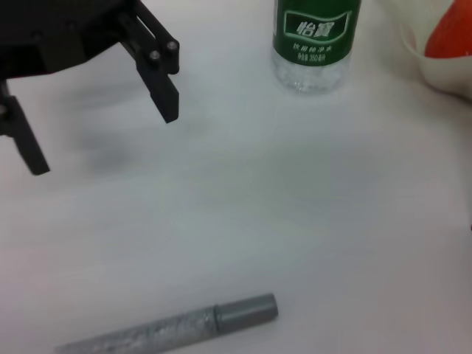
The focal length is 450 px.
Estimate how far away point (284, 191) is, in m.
0.290
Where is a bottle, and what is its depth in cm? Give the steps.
Location: (317, 43)
Endpoints: (272, 44), (351, 47)
Apparent span = sqrt((351 - 272)**2 + (47 - 44)**2) = 79 px
True span ~ 5.6 cm
Depth = focal length * true span / apparent span = 450 * 5.6 / 79 = 31.9 cm
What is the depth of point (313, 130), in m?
0.321
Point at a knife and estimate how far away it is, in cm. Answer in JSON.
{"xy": [170, 329], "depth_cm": 22.5}
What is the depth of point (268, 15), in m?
0.405
